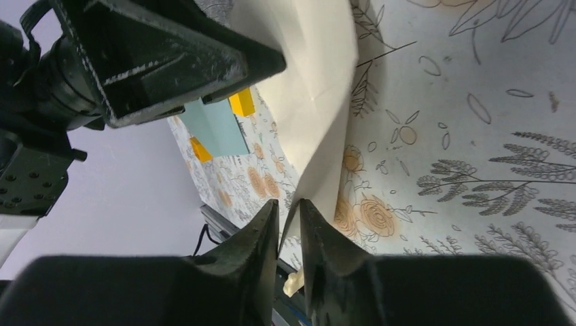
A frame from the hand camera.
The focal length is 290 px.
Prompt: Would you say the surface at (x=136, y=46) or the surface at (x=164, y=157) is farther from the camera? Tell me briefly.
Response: My answer is the surface at (x=164, y=157).

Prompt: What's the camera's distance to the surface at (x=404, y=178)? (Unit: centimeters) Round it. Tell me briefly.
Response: 15 centimetres.

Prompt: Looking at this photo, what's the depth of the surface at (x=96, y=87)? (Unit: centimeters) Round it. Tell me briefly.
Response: 16 centimetres.

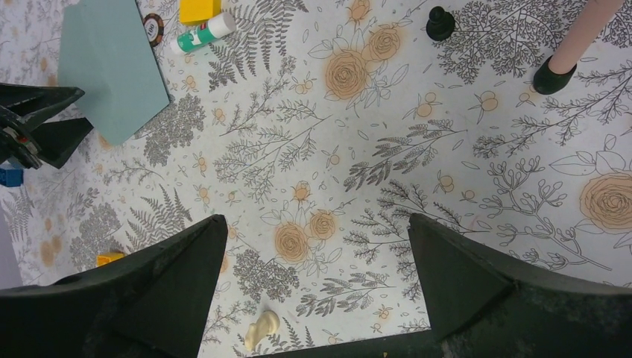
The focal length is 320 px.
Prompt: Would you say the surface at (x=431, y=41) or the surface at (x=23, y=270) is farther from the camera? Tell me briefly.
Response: My answer is the surface at (x=23, y=270).

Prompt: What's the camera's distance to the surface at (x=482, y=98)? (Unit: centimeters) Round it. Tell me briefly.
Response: 24 centimetres.

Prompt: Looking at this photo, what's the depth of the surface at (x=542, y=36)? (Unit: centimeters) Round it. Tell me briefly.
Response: 22 centimetres.

